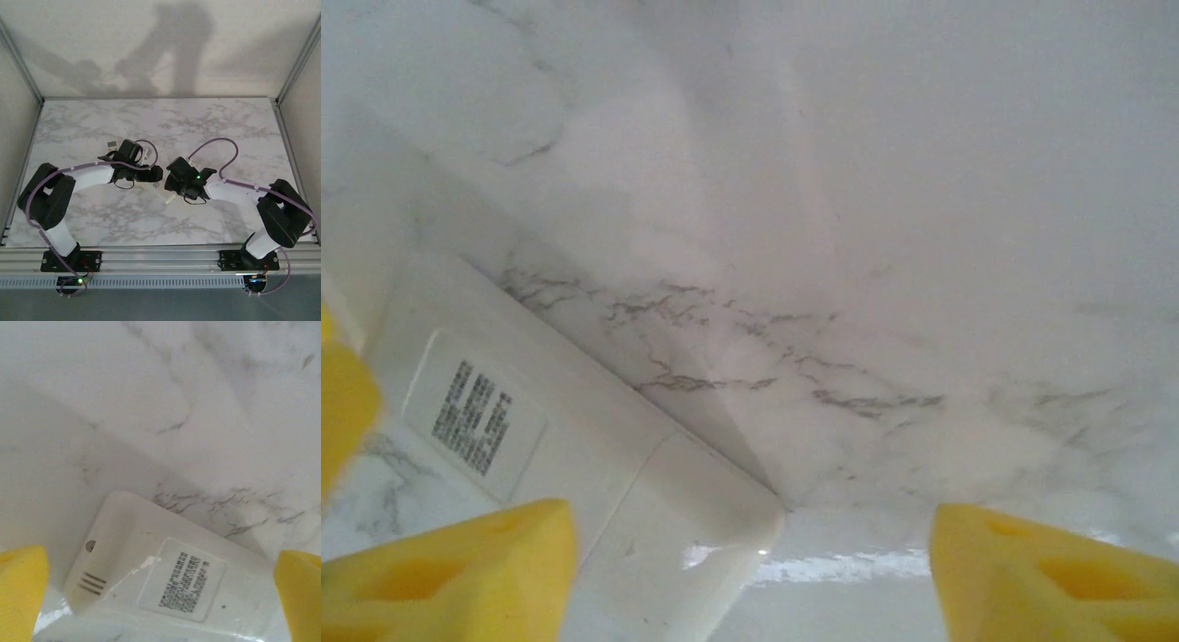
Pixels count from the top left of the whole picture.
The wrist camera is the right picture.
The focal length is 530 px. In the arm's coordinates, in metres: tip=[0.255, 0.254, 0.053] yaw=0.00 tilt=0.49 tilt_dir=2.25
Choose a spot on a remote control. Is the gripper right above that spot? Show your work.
Remote control: at (562, 456)
Going straight down, the gripper lands at: (804, 461)
Offset right in the image: about -0.058 m
Offset up in the image: about 0.001 m
Image right, in the arm's axes = (cos(yaw), sin(yaw)) = (cos(0.00), sin(0.00)) = (1.000, 0.000)
Image up, in the arm's axes = (-sin(yaw), cos(yaw)) = (0.000, 1.000)
Move = offset right * image right + offset up * image up = -0.058 * (1.000, 0.000) + 0.001 * (0.000, 1.000) = (-0.058, 0.001) m
Target = tip + move = (0.255, 0.254) + (-0.058, 0.001) = (0.197, 0.255) m
Distance to move = sqrt((-0.058)^2 + 0.001^2) = 0.058 m
Lined up (within 0.02 m)? 0.058 >= 0.02, so no
